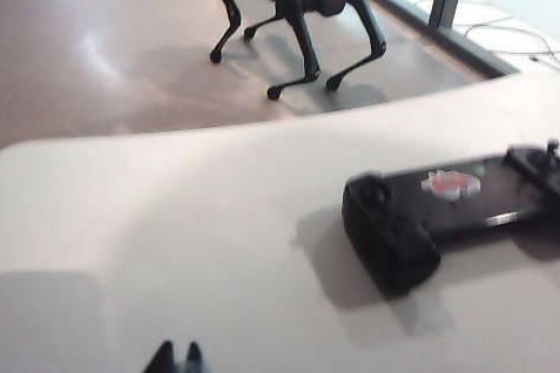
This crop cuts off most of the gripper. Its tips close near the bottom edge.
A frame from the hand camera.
**Question:** Distance the end effector must still advance to draw even with the remote control @ (x=466, y=218)?
**Answer:** 291 mm

**Question:** sideways move needed to align with the remote control @ (x=466, y=218)?
**Answer:** right 200 mm

